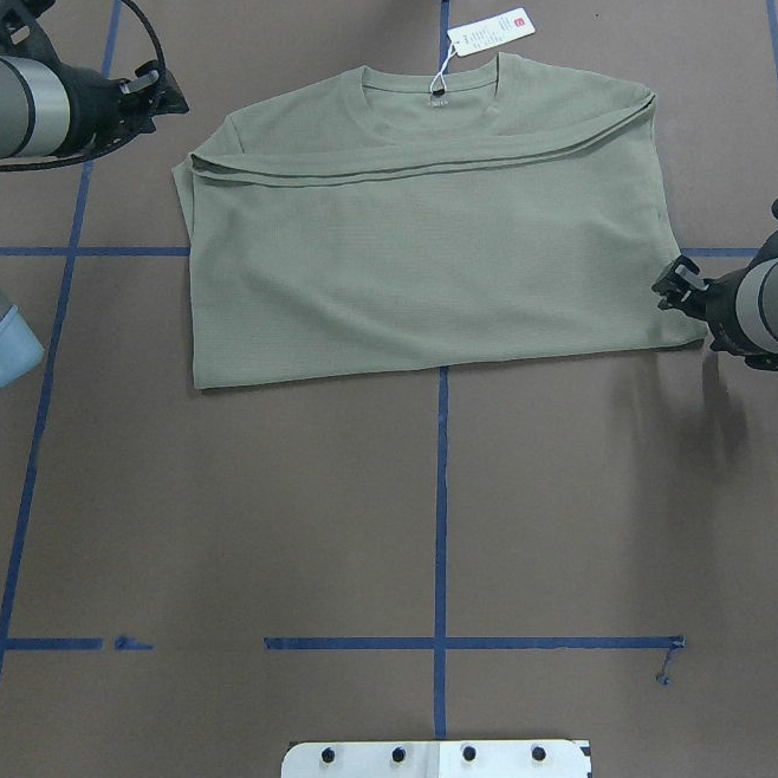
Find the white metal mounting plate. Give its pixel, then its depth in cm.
(505, 758), 70.8 cm
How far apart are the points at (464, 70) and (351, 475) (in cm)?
50.0
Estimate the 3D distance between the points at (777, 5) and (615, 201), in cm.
36.9
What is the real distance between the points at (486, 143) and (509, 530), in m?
0.434
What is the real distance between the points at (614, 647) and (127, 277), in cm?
62.3
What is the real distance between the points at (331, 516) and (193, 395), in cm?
18.9
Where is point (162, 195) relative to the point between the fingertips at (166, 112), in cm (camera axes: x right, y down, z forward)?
-3.8, 6.5, 9.6
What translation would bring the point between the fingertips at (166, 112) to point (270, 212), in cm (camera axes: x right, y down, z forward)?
9.0, 8.9, 6.2
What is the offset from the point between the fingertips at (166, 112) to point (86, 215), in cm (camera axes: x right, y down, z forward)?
-11.5, 9.0, 7.8
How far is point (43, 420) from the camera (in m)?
0.826
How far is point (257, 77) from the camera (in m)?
0.979
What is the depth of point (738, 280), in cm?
67.5
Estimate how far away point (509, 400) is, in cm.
83.8
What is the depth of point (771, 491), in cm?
80.9
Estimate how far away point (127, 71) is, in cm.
97.5
